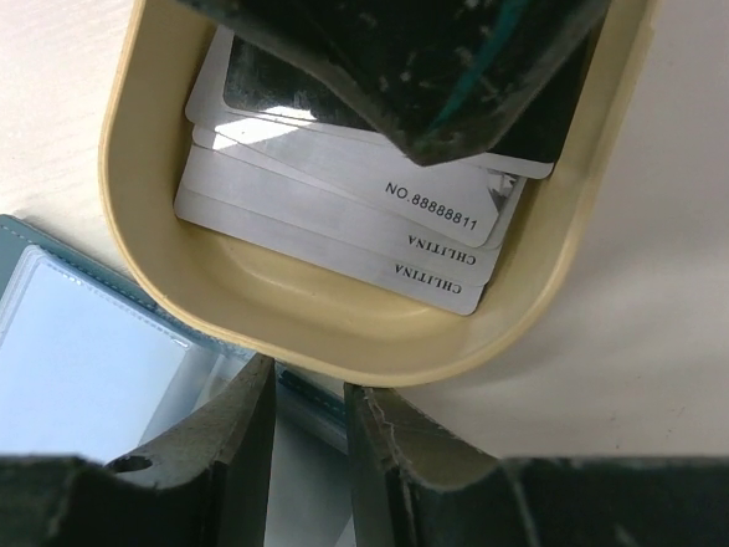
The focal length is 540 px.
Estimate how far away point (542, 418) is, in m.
0.148
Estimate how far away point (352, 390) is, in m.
0.124
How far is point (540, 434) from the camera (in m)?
0.149
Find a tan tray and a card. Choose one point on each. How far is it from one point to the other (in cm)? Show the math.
Tan tray: at (326, 322), depth ≈ 14.4 cm
Card: at (230, 220), depth ≈ 14.5 cm
Gap in the image plane ≈ 3.8 cm
Depth gap = 14.5 - 14.4 = 0.1 cm
Straight-line distance = √(gap in the image plane² + depth gap²) = √(3.8² + 0.1²) = 3.8 cm
